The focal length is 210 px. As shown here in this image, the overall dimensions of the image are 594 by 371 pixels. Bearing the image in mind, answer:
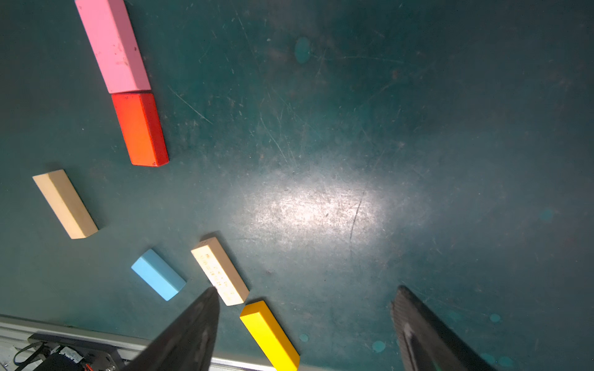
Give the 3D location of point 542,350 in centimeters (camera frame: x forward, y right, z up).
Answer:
(19.6, 22.9, -14.8)

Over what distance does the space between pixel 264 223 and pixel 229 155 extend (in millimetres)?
71

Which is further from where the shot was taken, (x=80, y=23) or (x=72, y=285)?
(x=72, y=285)

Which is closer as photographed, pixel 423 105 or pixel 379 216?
pixel 423 105

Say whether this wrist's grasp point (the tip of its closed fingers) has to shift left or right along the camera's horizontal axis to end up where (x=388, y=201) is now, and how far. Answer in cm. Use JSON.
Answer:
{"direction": "right", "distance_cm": 7.4}

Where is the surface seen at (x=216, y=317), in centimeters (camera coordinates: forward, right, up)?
(10.1, -4.1, -6.1)

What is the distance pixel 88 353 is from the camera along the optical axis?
0.348 metres

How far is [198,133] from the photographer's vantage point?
18.8 centimetres

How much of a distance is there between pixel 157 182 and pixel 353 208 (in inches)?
7.88

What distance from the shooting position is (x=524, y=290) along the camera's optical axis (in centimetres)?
17.9

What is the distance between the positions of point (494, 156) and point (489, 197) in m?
0.030

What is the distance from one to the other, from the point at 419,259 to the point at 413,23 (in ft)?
0.569

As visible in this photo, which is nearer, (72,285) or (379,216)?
(379,216)

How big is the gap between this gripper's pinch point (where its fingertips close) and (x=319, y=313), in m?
0.166

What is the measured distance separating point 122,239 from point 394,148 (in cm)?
32.2

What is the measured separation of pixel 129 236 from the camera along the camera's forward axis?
25.3 centimetres

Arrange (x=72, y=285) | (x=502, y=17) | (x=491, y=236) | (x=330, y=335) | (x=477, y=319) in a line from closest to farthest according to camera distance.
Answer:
(x=502, y=17)
(x=491, y=236)
(x=477, y=319)
(x=330, y=335)
(x=72, y=285)

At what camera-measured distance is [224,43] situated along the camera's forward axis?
15.8cm

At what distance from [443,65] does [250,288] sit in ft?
0.866

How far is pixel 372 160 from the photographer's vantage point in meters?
0.167

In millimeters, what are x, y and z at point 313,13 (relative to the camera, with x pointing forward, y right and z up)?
(141, 10, 108)

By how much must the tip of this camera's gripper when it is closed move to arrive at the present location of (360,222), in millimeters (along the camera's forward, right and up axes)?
(92, 55, 18)

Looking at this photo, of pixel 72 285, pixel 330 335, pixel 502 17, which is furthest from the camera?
pixel 72 285

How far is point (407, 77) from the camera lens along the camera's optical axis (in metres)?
0.143

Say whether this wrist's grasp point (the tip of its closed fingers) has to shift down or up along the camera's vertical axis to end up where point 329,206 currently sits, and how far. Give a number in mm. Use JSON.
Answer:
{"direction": "up", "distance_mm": 30}

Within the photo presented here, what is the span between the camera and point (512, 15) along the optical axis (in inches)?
4.84

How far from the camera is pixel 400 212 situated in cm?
17.7
